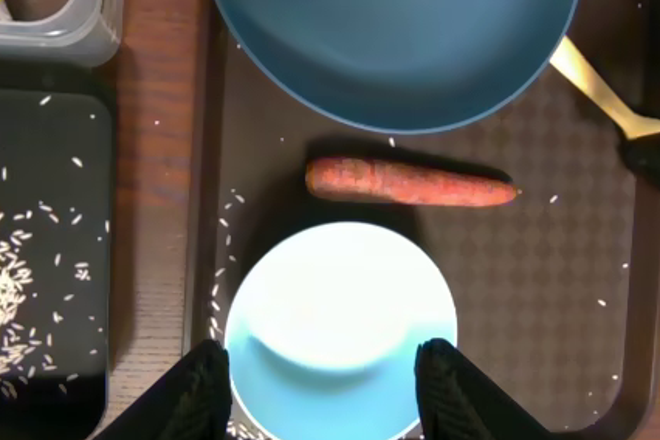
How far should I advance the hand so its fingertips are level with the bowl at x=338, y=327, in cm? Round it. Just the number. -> 16
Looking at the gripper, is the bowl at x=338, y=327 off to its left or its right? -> right
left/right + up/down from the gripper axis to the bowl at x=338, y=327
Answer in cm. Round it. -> right by 1, down by 13
